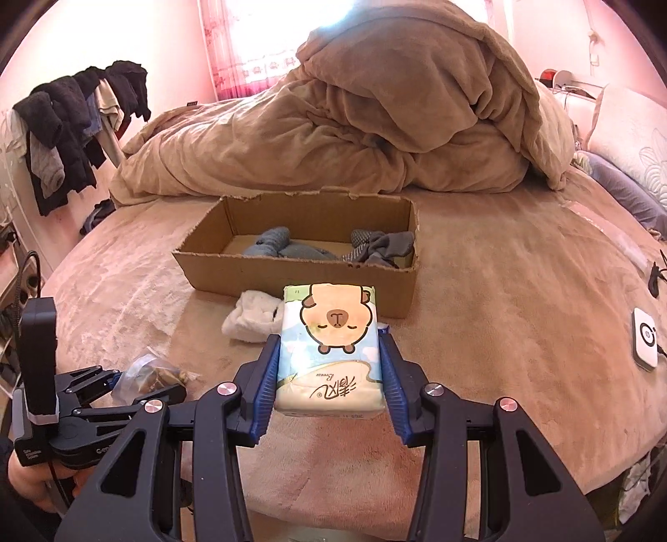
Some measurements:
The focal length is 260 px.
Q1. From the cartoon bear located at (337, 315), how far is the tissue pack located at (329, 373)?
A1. 28 mm.

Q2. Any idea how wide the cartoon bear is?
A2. 33 mm.

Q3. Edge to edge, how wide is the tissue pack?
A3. 43 mm.

